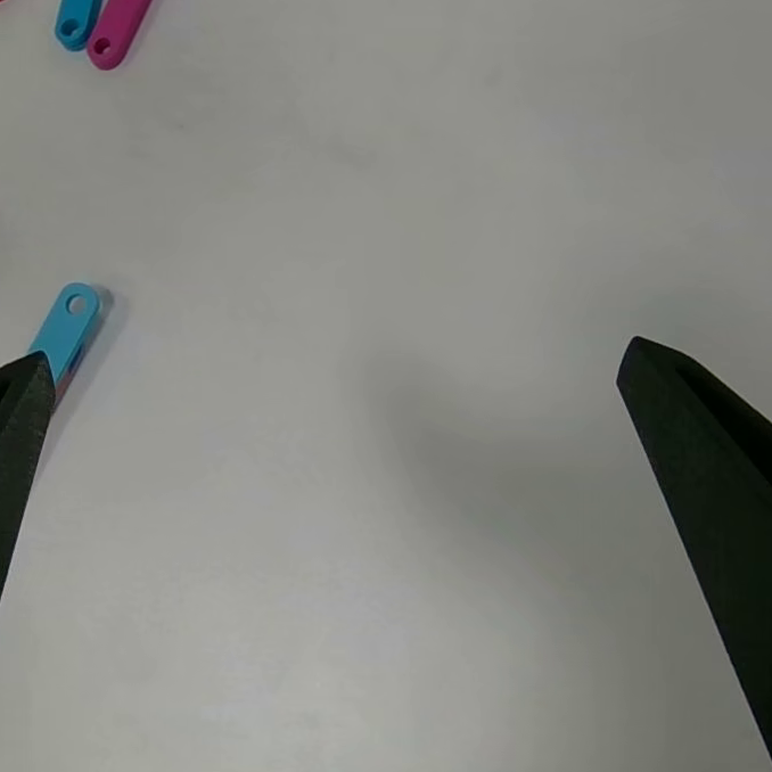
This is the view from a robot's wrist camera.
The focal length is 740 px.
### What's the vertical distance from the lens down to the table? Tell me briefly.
It's 29.5 cm up.

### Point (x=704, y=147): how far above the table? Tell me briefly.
Its height is 0.0 cm.

